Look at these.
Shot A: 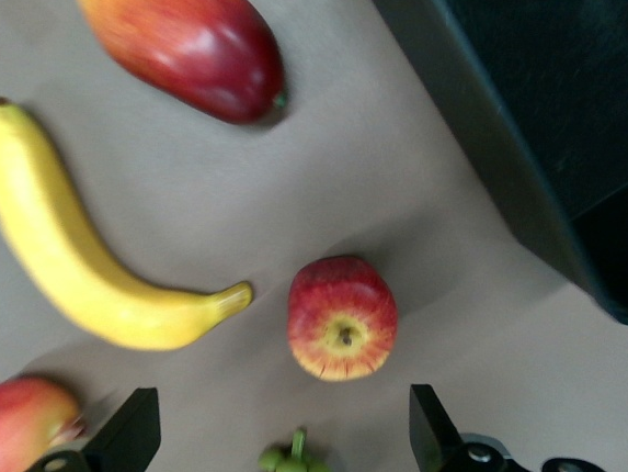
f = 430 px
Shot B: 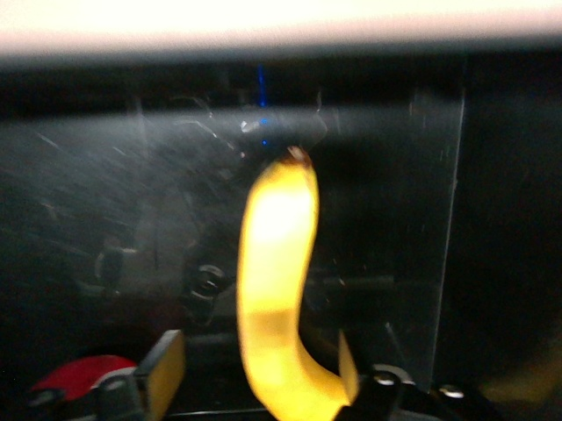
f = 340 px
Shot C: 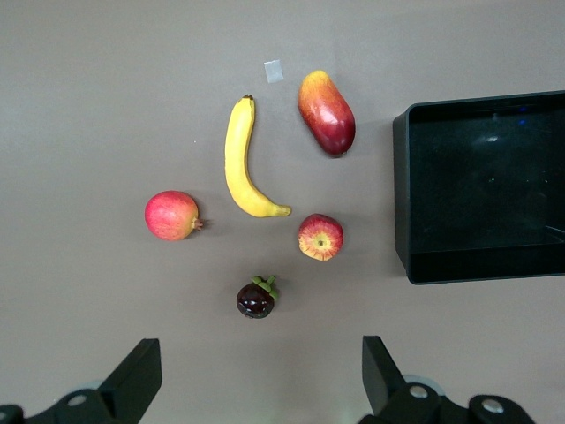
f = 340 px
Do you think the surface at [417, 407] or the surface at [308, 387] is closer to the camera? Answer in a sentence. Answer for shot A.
The surface at [417, 407] is closer.
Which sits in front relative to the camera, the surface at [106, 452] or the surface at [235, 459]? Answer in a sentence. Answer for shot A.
It looks like the surface at [106, 452] is nearer.
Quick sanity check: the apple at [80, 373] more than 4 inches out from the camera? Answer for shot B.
Yes
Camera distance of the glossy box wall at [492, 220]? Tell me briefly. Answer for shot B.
Close to 7 inches.
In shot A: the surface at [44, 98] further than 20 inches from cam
No
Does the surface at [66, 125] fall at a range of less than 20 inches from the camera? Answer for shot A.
Yes
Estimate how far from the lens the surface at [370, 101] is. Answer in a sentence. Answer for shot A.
The camera is 10 inches from the surface at [370, 101].
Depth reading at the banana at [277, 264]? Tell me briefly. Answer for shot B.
7 inches or so.
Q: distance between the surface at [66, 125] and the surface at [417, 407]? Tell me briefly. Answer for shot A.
About 10 inches.
